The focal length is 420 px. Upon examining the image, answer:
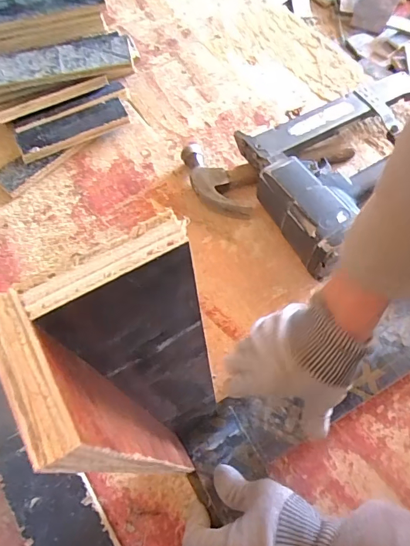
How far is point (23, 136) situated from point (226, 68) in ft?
1.15

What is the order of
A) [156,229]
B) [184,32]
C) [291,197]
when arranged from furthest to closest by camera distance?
1. [184,32]
2. [291,197]
3. [156,229]

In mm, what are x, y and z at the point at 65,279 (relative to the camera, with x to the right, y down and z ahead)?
(-39, 2, 118)

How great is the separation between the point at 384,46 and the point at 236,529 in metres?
1.84

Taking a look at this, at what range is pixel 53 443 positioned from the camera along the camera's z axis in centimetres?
9.9

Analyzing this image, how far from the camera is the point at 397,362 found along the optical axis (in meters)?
0.47

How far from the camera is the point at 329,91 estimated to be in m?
0.69

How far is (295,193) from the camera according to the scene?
0.51 metres

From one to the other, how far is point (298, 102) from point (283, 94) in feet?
0.09

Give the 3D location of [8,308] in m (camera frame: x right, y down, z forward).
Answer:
(-0.053, 0.009, 0.114)

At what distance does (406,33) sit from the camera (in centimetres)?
165.9

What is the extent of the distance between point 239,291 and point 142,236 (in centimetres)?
42.1

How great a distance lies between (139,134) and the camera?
2.164ft

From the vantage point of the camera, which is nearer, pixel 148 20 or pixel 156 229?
pixel 156 229

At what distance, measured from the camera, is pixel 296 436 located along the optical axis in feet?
1.45

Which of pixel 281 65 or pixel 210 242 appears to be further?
pixel 281 65

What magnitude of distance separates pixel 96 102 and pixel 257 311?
40.6 centimetres

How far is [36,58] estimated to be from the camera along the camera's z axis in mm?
640

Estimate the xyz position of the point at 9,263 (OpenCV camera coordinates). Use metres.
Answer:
(-0.257, -0.013, 0.559)

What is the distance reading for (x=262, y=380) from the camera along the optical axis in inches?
15.41

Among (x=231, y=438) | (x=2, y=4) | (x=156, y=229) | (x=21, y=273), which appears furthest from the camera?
(x=2, y=4)

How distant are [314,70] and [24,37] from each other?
18.40 inches

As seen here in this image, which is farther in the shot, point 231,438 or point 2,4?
point 2,4
